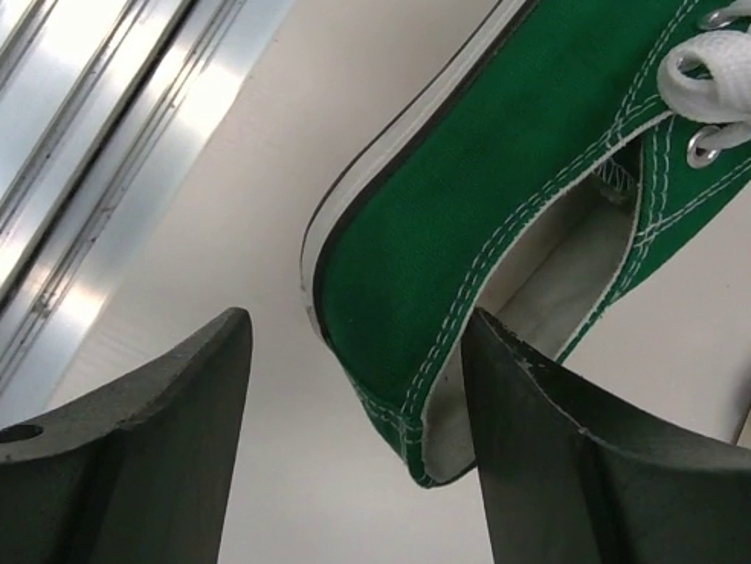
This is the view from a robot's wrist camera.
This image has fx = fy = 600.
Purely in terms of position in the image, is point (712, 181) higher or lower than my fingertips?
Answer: higher
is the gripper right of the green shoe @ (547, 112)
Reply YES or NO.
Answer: NO
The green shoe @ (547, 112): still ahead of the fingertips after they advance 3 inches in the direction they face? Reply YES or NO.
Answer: NO
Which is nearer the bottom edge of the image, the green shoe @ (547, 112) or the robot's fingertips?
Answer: the robot's fingertips
